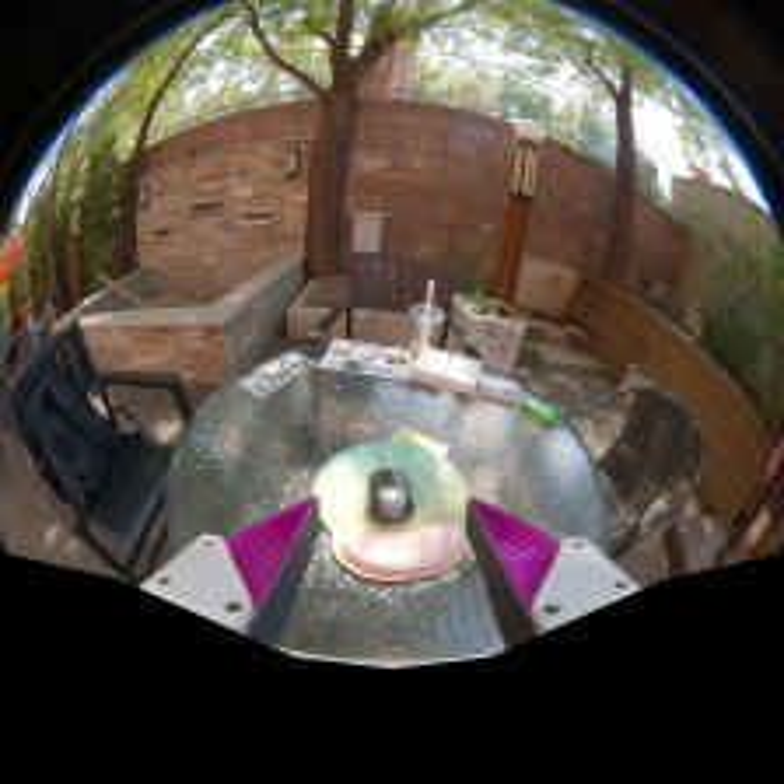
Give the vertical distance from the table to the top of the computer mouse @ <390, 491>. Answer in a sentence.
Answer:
The top of the computer mouse @ <390, 491> is 1.6 in above the table.
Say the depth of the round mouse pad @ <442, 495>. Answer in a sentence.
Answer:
The picture puts the round mouse pad @ <442, 495> at a depth of 17.3 in.
